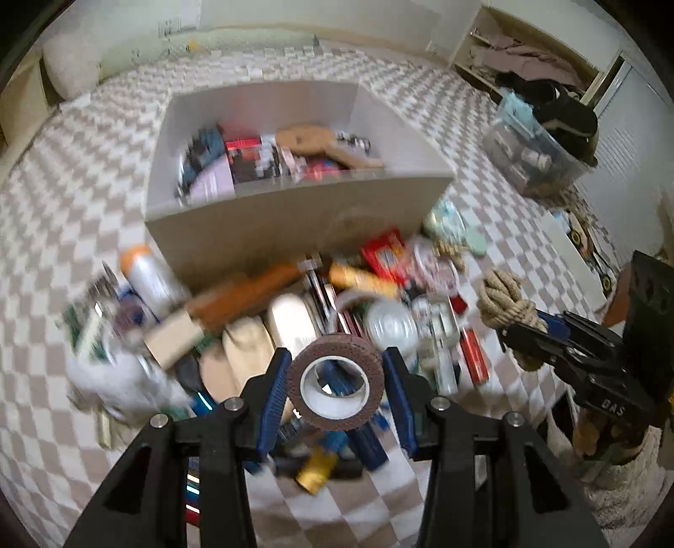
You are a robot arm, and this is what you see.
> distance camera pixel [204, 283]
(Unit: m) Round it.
about 0.24 m
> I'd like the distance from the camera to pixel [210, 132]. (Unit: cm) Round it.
about 30 cm
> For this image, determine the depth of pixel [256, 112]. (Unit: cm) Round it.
about 33 cm
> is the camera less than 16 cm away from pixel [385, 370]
yes
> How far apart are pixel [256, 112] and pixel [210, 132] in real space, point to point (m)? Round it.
about 0.08 m
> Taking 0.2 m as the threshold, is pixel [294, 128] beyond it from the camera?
yes
